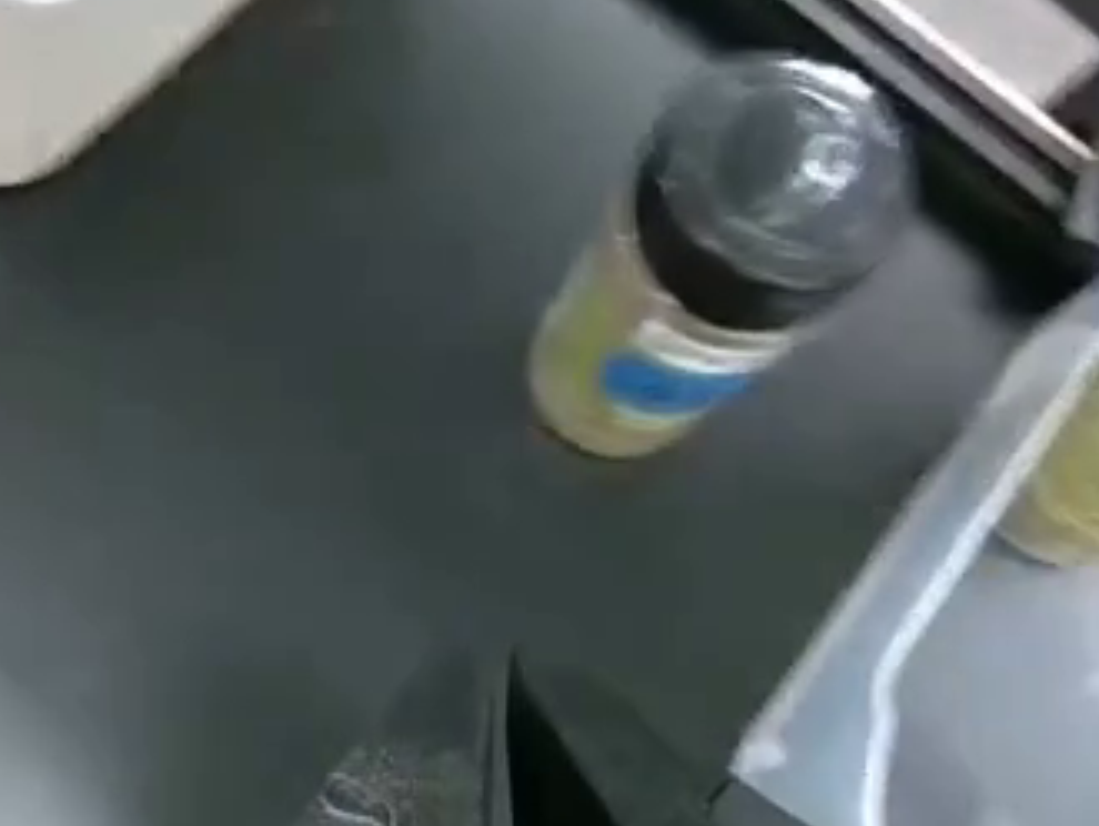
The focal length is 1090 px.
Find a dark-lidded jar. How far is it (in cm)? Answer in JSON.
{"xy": [764, 208], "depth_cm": 17.4}
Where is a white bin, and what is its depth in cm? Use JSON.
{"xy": [1, 24], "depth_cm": 21.4}
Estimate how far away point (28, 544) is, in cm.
25.4
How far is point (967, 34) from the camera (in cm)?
31.2
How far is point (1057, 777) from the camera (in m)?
0.262
